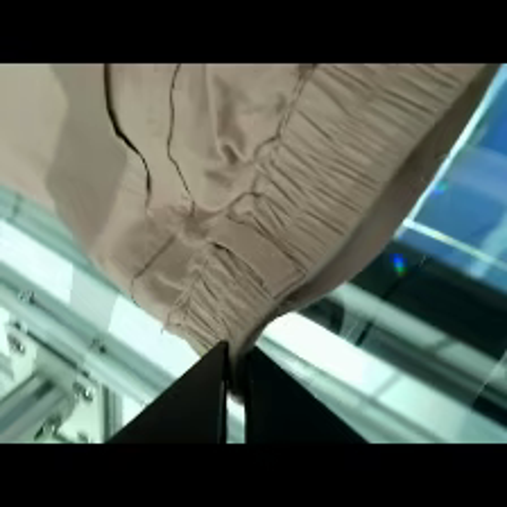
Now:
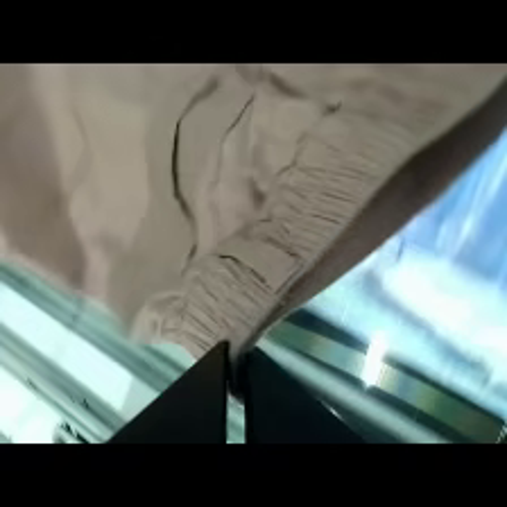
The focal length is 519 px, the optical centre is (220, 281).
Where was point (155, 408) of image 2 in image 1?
on the gripper
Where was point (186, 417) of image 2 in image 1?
on the gripper
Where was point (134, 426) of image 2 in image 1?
on the gripper
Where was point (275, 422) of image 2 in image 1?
on the gripper
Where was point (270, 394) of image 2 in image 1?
on the gripper
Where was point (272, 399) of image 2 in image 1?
on the gripper
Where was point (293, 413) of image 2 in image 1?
on the gripper
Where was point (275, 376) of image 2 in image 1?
on the gripper
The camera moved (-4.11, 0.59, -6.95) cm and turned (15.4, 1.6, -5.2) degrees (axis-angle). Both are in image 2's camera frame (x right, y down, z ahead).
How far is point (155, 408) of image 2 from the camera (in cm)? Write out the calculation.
Same point in image 1: it moves with the camera, so can't triangulate
Depth by eye ~ 11.8 cm
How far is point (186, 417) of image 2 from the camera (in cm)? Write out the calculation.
Same point in image 1: it moves with the camera, so can't triangulate
Depth by eye ~ 11.3 cm
